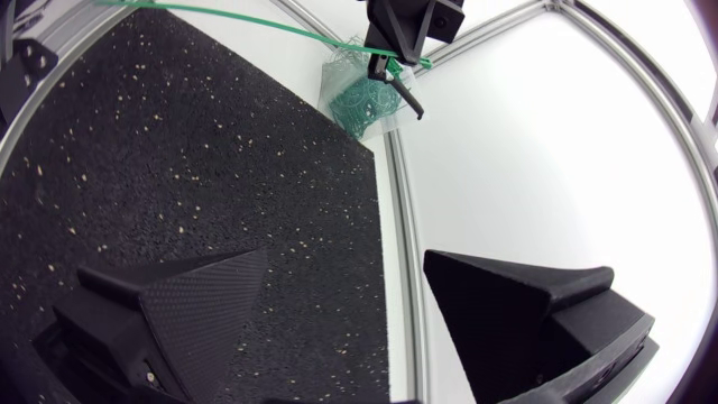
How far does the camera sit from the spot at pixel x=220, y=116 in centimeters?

30.8

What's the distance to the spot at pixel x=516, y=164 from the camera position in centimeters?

47.5

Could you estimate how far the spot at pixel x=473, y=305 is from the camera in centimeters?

6.3

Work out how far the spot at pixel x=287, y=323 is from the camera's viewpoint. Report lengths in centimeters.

27.0

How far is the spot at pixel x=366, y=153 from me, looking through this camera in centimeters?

58.5

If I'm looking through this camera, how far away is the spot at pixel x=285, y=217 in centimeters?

33.6

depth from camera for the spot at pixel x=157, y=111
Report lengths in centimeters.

23.2

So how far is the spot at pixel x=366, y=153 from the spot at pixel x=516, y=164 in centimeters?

35.0

